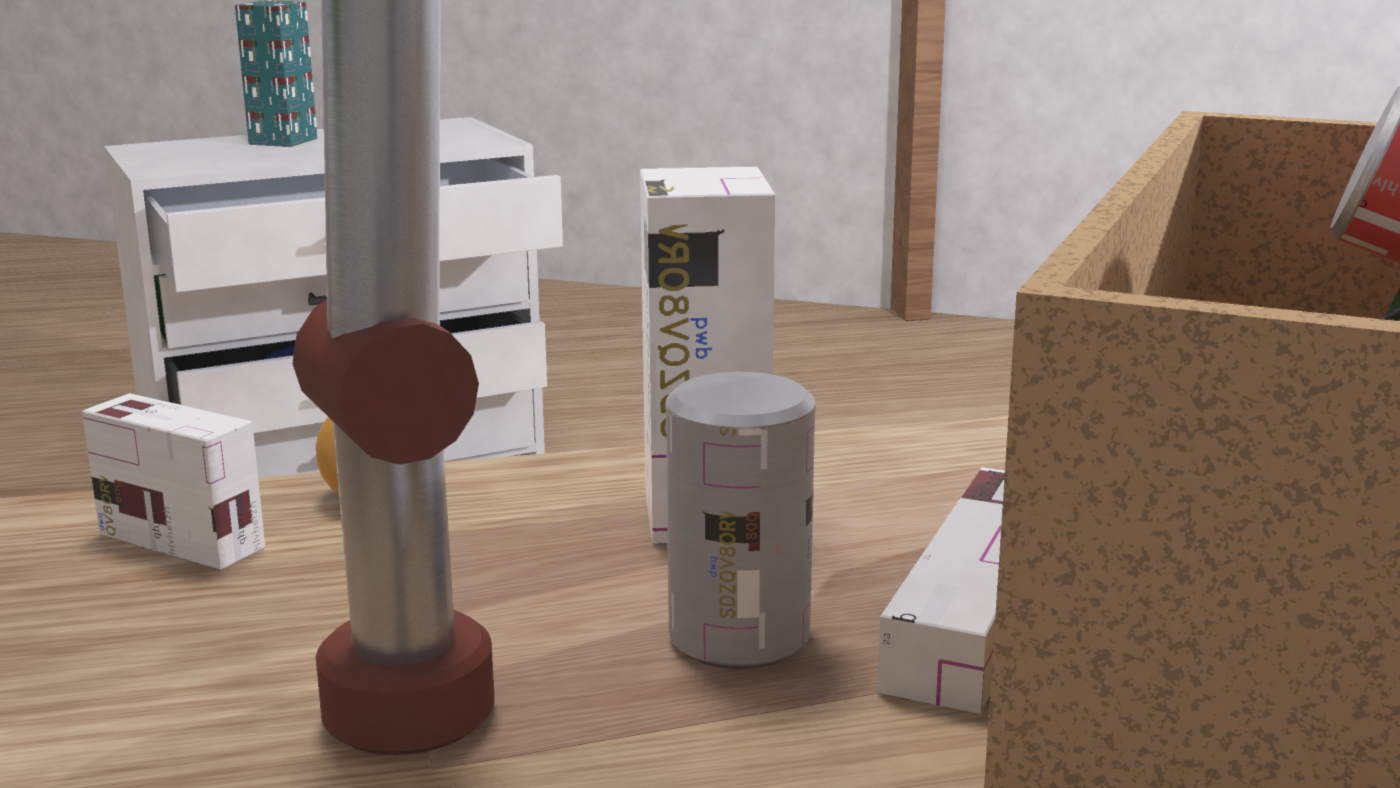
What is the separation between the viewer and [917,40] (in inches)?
126.91

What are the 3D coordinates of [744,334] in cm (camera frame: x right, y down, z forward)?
(2.3, -3.0, 79.6)

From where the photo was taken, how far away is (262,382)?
2.083m

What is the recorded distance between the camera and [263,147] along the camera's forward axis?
222.4 centimetres

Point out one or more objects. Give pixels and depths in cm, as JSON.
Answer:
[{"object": "can", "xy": [740, 518], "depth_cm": 67.5}]

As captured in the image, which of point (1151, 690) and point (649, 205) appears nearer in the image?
point (1151, 690)

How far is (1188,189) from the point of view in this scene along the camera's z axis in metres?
0.777

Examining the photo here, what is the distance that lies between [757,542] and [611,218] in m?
3.037

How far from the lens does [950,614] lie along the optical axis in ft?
2.200

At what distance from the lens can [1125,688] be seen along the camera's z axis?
1.664ft

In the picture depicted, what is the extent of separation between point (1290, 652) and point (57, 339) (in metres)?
3.241

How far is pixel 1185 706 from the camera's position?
501 millimetres

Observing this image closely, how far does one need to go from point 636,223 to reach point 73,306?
1298 millimetres

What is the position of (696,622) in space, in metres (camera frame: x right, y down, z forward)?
(-0.002, 0.102, 0.699)

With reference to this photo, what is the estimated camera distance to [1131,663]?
1.652ft

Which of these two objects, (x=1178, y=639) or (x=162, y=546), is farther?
(x=162, y=546)

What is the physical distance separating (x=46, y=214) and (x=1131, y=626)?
4187 millimetres
